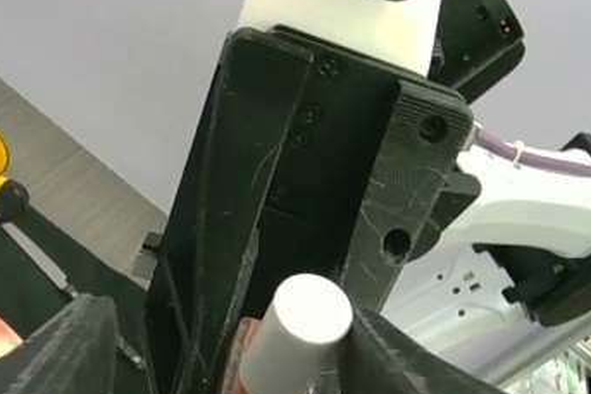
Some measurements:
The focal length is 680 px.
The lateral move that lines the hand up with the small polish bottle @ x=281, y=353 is 1.1 centimeters to the right.
